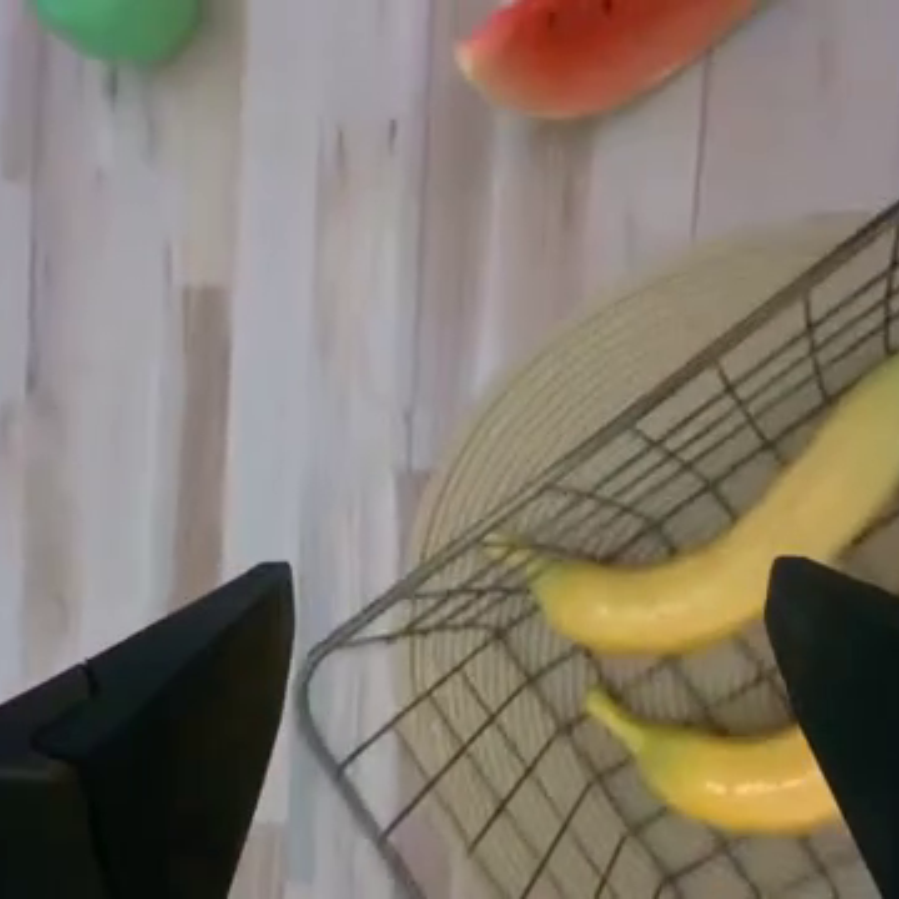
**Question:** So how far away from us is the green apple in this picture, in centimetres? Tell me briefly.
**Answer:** Approximately 36.8 centimetres.

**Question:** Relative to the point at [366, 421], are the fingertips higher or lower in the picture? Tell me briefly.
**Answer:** In the picture, the fingertips appear lower than the point at [366, 421].

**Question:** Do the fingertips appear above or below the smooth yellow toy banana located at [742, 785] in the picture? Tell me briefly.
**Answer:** In the picture, the fingertips are above the smooth yellow toy banana located at [742, 785].

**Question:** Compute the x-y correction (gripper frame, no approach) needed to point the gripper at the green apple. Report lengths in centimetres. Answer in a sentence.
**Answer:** Correction is 15.9 centimetres left and 11.2 centimetres up.

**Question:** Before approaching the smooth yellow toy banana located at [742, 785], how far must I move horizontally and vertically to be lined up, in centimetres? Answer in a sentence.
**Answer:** Shift it 9.8 centimetres right and 16.4 centimetres down.

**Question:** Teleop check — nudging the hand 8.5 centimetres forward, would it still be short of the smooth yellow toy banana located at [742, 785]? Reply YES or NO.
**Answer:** YES

